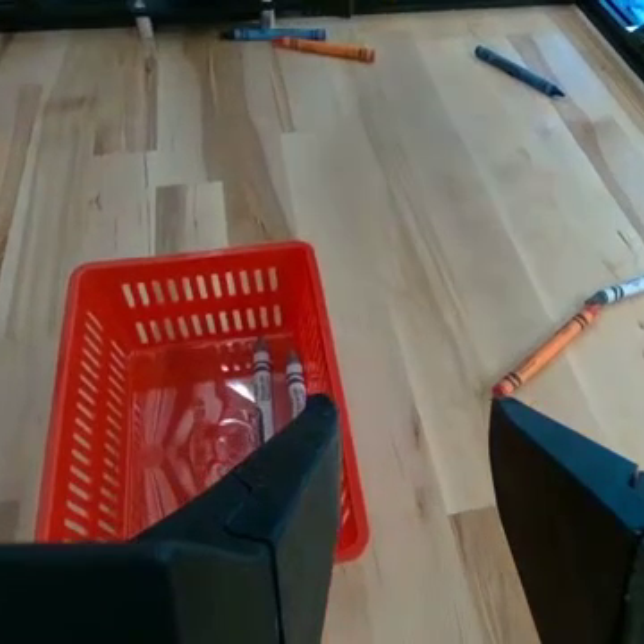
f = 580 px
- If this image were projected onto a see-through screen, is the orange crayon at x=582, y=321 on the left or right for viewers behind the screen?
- Left
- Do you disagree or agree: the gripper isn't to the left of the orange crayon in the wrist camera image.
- Disagree
